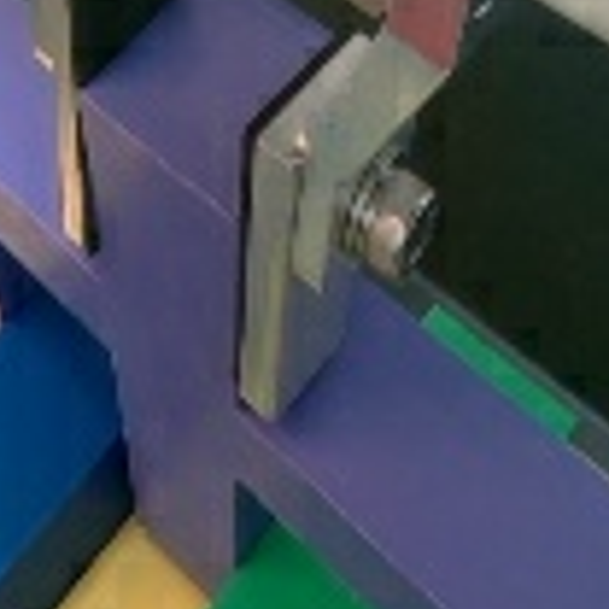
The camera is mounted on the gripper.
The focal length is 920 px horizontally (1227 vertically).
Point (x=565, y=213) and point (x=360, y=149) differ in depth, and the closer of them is point (x=360, y=149).
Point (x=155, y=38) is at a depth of 14.5 centimeters.
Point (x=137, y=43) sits 14.4 centimeters from the camera.
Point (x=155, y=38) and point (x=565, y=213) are 18.0 centimeters apart.
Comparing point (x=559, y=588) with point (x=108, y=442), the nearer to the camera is point (x=559, y=588).
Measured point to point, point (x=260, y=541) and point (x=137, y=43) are 8.1 centimeters apart.
